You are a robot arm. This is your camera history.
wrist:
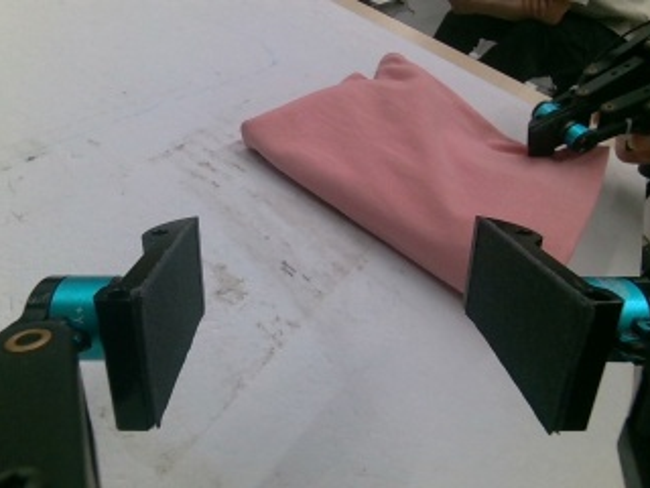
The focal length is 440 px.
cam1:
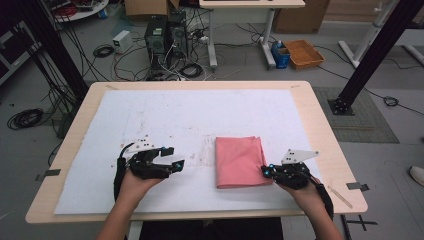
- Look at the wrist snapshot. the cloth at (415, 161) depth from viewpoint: 26 centimeters.
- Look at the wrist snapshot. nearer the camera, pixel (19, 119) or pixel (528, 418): Pixel (528, 418).
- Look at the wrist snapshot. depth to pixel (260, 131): 26 centimeters.
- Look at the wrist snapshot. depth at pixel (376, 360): 19 centimeters.
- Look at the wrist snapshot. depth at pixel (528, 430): 19 centimeters.
